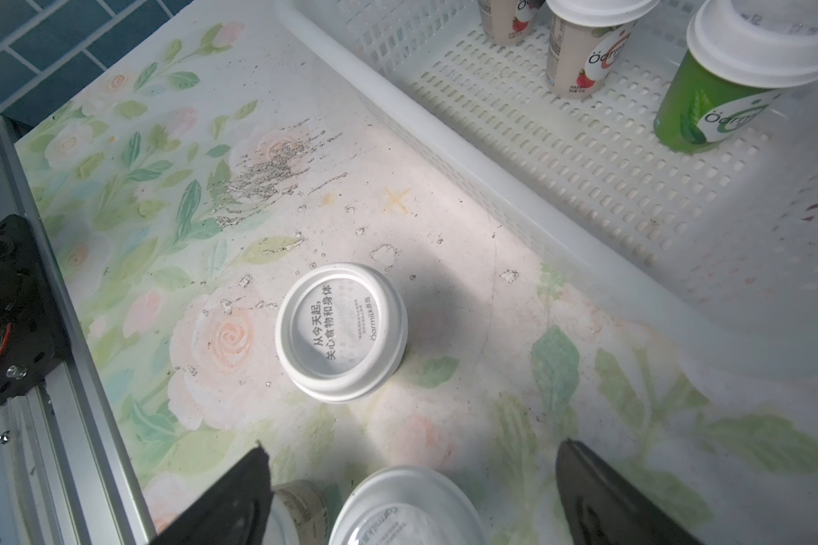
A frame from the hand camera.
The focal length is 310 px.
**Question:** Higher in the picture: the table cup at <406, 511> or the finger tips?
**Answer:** the finger tips

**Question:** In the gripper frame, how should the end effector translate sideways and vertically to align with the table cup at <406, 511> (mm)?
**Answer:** left 1 mm, down 52 mm

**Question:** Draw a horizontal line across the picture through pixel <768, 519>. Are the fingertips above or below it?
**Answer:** above

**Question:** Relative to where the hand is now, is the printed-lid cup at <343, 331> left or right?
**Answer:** left

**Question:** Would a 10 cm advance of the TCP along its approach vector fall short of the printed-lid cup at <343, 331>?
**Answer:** no

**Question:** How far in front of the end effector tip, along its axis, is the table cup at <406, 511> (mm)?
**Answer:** 13 mm

